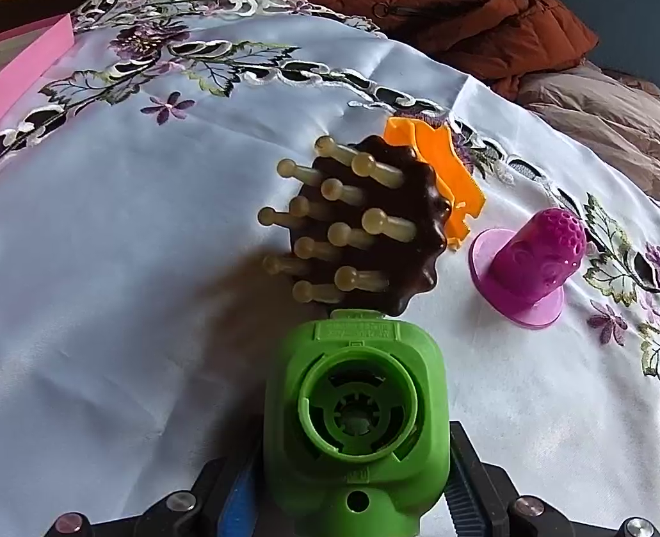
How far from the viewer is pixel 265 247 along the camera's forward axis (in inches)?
6.04

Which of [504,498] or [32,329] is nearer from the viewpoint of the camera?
[504,498]

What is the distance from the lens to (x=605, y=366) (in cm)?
15.7

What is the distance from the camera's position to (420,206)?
11.2 centimetres

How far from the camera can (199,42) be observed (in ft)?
0.81

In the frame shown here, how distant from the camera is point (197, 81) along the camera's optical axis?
0.21 m

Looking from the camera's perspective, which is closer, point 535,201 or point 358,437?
point 358,437

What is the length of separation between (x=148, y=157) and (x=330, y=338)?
0.13m

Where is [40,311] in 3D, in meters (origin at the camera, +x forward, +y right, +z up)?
(0.117, -0.108, -0.011)

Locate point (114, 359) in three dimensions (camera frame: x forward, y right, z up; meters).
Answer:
(0.115, -0.073, -0.028)

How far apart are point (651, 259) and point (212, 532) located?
0.31 m

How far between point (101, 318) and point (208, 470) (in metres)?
0.07

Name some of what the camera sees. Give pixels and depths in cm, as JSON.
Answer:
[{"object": "purple cone", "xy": [533, 261], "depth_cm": 15.3}, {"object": "brown pegged brush", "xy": [363, 223], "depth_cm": 10.8}]

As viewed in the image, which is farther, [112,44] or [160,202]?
[112,44]

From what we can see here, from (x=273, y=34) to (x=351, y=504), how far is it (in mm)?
308

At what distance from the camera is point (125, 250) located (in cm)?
13.9

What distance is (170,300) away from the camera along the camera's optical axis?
0.13 meters

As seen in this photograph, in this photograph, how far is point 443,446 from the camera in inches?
3.30
